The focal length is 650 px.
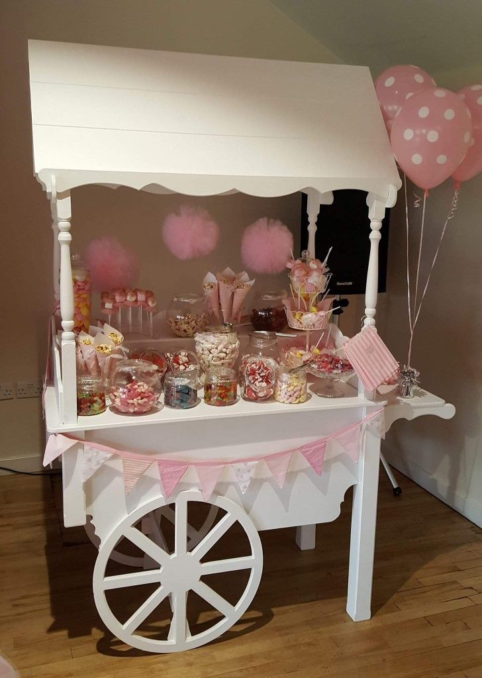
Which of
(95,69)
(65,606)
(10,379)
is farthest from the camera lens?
(10,379)

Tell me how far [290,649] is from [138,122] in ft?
5.65

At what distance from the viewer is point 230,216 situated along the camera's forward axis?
3.38m

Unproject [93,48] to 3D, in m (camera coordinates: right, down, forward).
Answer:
(-0.45, -0.88, 1.97)

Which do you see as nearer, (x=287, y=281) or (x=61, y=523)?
(x=61, y=523)

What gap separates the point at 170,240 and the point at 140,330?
355 millimetres

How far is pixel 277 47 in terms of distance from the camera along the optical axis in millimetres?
3262

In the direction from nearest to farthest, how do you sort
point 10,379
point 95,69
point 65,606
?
point 95,69, point 65,606, point 10,379

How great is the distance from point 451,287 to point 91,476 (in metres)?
1.95

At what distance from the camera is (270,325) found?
7.84ft

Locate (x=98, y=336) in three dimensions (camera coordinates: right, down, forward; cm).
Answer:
(-45, -1, 204)

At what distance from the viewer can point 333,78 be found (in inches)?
84.9

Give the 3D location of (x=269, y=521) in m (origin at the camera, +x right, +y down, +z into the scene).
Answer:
(0.09, 0.59, 2.08)

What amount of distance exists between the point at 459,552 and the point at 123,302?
1.74 m

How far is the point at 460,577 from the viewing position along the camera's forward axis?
2.54 metres

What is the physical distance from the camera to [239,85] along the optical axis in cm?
204

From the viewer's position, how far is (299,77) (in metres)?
2.13

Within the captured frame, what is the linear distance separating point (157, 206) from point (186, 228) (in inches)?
40.7

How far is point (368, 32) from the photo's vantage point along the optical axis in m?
2.96

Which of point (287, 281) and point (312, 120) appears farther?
point (287, 281)

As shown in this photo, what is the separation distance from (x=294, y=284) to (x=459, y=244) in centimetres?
108

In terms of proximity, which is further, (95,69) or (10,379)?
(10,379)

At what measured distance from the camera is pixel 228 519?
203cm
